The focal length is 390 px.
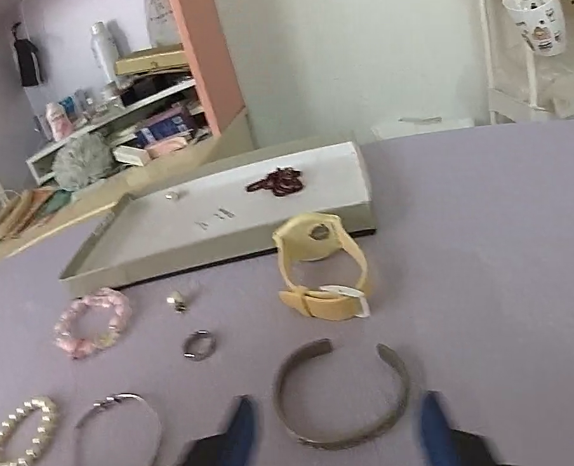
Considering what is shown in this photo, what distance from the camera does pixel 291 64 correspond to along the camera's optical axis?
34.98 inches

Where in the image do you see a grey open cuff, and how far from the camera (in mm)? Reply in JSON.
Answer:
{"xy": [343, 399], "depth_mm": 178}

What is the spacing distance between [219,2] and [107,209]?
22.13 inches

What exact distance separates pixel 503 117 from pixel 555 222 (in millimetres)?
664

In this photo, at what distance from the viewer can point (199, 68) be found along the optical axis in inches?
26.81

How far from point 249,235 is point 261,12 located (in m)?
0.75

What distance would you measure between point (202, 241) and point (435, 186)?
0.673 feet

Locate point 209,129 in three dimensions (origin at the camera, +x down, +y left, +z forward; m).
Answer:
(-0.211, 0.158, 0.762)

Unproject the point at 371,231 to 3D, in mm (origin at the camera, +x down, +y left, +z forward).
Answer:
(-2, -64, 295)

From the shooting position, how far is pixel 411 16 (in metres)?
0.79

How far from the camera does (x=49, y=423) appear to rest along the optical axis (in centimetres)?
21.1

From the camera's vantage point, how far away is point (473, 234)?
0.26m

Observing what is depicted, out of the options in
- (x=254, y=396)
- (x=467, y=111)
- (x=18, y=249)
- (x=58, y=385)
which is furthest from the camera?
(x=467, y=111)

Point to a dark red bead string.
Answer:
(275, 183)

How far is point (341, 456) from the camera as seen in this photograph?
15.2 centimetres

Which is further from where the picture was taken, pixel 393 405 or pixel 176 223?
pixel 176 223

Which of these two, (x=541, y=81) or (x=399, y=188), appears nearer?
(x=399, y=188)

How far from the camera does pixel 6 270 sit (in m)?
0.51

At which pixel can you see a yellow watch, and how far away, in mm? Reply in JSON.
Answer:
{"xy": [320, 272], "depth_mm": 271}

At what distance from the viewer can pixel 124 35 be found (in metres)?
0.84
